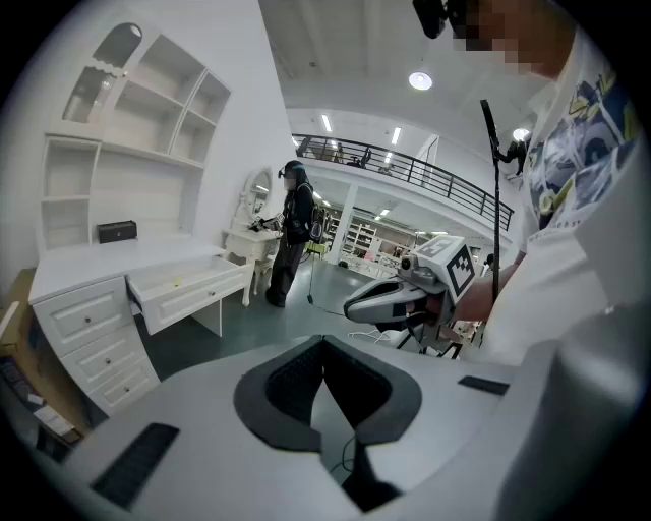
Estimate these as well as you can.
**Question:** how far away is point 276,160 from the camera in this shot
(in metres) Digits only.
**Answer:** 1.883

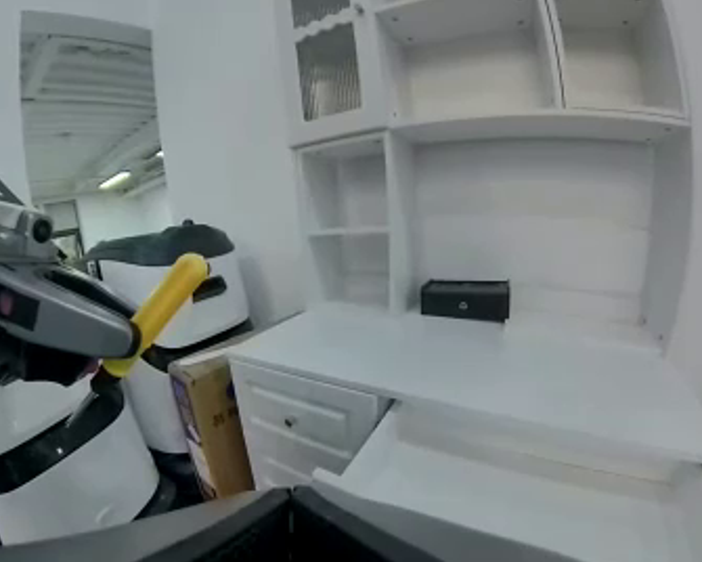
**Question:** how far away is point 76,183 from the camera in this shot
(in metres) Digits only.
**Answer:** 4.103

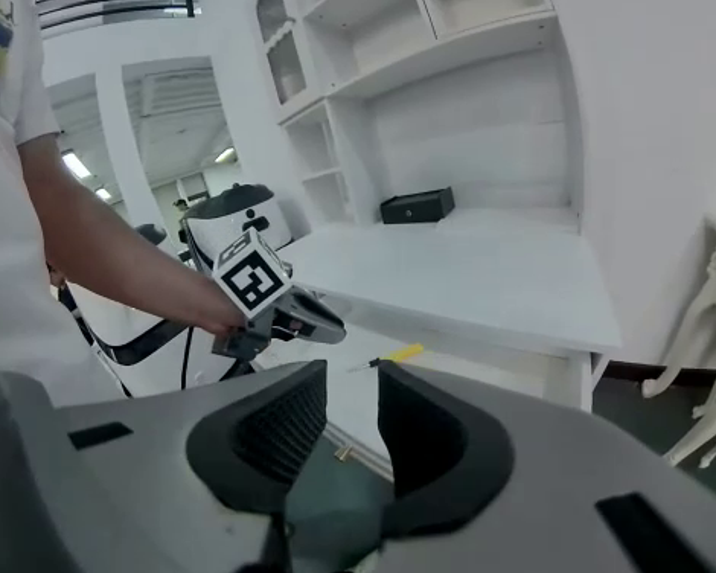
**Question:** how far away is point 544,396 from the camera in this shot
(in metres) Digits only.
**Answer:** 0.304

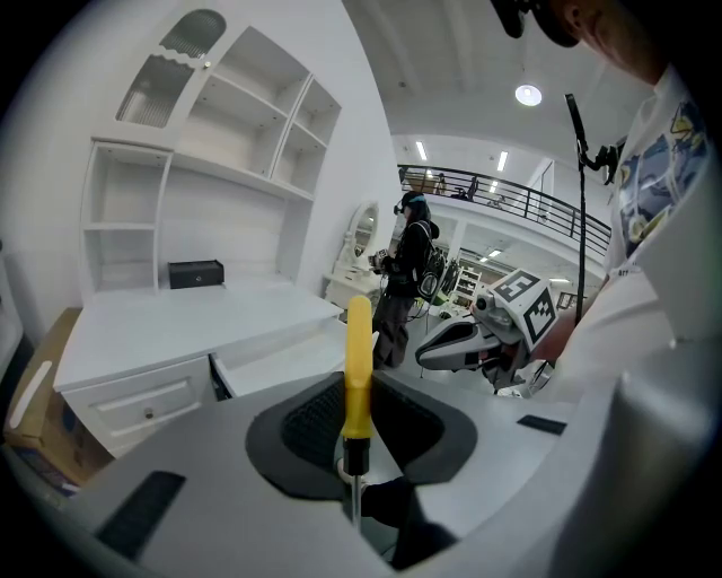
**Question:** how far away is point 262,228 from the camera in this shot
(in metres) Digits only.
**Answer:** 0.894

